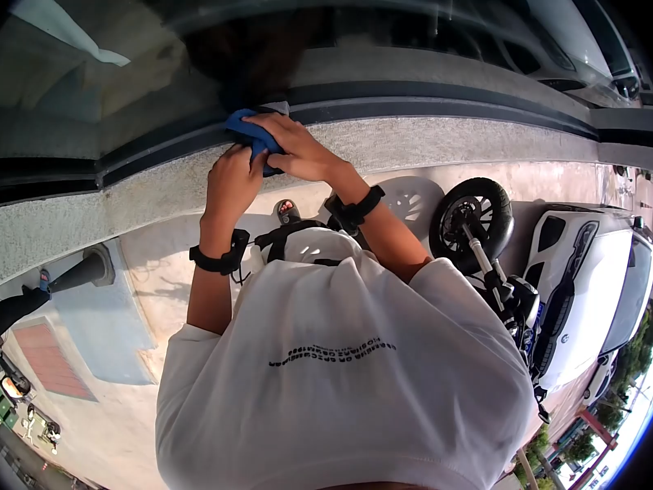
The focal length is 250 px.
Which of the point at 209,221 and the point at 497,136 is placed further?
the point at 497,136

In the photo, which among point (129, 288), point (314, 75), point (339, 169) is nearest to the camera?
point (339, 169)

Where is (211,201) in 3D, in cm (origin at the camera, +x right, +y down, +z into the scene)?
(-16.5, -6.4, 33.3)

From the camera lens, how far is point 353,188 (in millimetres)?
372

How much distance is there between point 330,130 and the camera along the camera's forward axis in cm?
45.3

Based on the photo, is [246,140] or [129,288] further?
[129,288]

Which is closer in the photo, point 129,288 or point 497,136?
point 497,136

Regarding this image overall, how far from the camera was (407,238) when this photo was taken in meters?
0.38

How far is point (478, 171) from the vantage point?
4.594ft

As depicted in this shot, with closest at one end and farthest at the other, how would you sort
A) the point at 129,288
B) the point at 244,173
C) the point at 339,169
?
the point at 244,173 < the point at 339,169 < the point at 129,288

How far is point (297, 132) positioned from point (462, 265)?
1.05m

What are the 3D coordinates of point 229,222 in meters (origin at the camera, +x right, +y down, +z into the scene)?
(-0.137, -0.033, 0.337)

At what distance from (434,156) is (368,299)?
0.37 m

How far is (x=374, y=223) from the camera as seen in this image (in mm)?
378

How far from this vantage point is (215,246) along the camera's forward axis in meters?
0.33

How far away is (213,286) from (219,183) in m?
0.16

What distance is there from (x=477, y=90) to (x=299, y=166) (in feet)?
1.60

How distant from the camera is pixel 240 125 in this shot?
0.35 metres

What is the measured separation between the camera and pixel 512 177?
1.49 meters

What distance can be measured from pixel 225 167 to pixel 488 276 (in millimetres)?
1017

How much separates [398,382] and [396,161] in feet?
1.40

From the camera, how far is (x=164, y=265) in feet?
4.43

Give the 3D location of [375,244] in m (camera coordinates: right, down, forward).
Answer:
(0.079, -0.001, 0.398)
